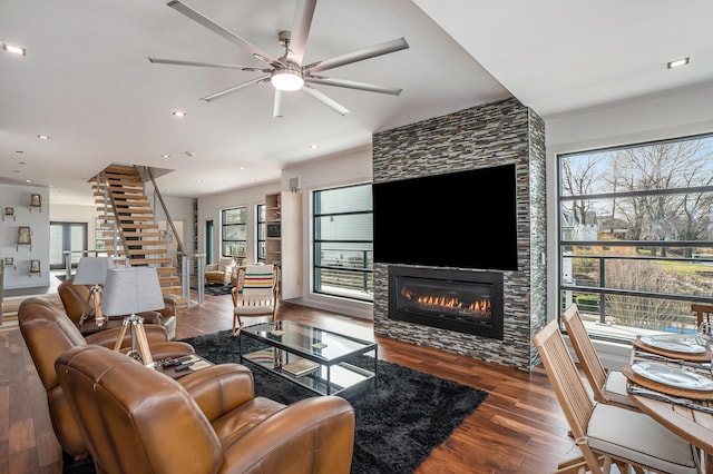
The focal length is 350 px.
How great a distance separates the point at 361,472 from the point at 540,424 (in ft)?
4.68

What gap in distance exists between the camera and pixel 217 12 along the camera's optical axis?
7.22 ft

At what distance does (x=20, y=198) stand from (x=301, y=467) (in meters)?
11.4

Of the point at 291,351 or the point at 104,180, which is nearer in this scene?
the point at 291,351

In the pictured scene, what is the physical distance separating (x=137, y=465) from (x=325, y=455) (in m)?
0.66

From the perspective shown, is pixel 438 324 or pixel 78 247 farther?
pixel 78 247

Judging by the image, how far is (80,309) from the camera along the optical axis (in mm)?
3898

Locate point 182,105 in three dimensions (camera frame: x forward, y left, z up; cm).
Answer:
(371, 187, 141)

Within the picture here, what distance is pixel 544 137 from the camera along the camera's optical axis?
3.87 m

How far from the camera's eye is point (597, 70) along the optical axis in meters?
2.75

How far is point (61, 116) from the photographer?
3.94m

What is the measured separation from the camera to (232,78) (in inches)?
123

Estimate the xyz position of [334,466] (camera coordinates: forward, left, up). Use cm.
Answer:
(142, 9, -94)

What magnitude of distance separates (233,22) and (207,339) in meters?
3.77

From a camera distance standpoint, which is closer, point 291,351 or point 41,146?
point 291,351

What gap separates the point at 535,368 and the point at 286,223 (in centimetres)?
480

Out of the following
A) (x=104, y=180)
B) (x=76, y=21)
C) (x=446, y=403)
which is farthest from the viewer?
(x=104, y=180)

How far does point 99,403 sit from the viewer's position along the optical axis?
106cm

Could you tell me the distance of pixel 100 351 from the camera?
1.23m

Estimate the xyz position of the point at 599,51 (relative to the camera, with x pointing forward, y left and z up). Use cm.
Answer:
(246, -173, 132)

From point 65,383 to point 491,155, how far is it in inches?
150

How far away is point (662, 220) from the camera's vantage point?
11.0ft

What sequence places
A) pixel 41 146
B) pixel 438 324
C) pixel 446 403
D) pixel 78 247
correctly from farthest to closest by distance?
pixel 78 247 > pixel 41 146 > pixel 438 324 > pixel 446 403
